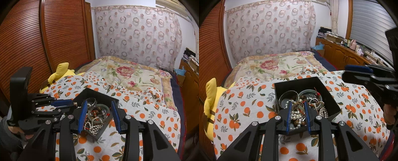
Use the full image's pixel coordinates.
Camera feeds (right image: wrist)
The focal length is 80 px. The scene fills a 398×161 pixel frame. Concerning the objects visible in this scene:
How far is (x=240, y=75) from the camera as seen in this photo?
67.9 centimetres

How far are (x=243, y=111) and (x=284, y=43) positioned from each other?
1949 millimetres

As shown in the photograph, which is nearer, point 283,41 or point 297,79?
point 297,79

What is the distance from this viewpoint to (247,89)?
0.243 meters

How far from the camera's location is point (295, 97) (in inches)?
8.62

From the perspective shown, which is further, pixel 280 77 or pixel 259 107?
pixel 280 77

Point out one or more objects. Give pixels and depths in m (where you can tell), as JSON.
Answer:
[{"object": "flower-quilted bed", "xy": [276, 65], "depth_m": 0.941}, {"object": "black open box", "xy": [329, 97], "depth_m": 0.180}, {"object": "cloth", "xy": [248, 105], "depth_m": 0.196}, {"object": "yellow plush toy", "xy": [210, 105]}, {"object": "gold ring", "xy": [297, 107]}, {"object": "wooden cabinet", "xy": [342, 53], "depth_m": 1.269}]

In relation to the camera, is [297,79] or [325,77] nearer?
[297,79]

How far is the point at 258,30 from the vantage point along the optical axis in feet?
4.200

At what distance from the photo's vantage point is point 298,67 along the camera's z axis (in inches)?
36.39

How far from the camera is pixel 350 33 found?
4.025 feet

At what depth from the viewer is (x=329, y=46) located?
154.7 cm

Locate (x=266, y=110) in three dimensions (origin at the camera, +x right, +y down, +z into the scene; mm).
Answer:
(-88, 75, 193)

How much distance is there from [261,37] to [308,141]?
201.8 cm

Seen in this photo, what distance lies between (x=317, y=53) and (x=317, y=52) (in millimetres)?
38

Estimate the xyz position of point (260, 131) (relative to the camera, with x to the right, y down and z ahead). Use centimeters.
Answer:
(-3.9, 5.0, 6.2)

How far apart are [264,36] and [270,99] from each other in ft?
6.090

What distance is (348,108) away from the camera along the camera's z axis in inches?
8.27
